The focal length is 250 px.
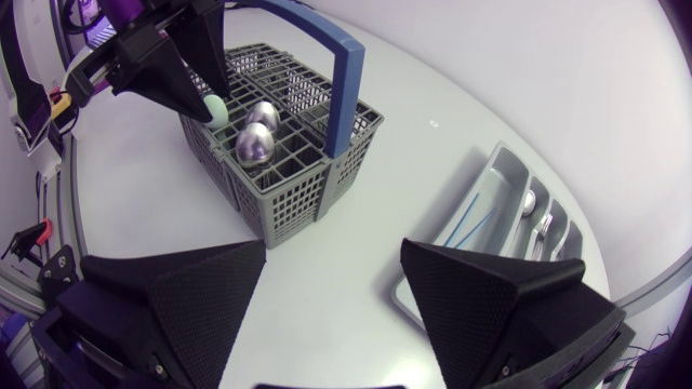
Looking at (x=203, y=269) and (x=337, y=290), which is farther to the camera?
(x=337, y=290)

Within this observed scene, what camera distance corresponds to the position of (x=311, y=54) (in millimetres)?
540

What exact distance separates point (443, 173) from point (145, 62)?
1.339 ft

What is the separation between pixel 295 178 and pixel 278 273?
12.5 cm

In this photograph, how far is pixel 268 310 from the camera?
219 millimetres

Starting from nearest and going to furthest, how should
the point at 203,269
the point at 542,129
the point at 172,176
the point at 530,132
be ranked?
the point at 203,269, the point at 172,176, the point at 542,129, the point at 530,132

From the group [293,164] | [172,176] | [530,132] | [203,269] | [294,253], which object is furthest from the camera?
[530,132]

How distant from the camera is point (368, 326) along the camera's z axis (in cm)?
22.7

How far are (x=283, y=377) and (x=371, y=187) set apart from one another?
0.855 ft

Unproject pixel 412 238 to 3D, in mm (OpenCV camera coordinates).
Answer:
(98, 72, 299)

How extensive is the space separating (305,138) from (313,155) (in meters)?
0.02

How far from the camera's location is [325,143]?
0.19m

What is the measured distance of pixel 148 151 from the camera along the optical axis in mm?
298

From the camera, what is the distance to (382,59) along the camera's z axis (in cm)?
59.1

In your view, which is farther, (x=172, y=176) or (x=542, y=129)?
(x=542, y=129)

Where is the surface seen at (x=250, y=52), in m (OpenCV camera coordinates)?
(-0.112, -0.170, 0.275)

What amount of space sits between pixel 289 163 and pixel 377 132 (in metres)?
0.25

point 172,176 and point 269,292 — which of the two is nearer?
point 269,292

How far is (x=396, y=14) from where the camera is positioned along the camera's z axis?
62.3 cm

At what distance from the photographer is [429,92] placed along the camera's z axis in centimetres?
53.7

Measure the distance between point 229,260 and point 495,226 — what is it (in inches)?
15.26

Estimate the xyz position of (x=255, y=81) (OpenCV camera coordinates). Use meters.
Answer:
(-0.085, -0.107, 0.235)

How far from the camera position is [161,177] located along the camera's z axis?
279mm
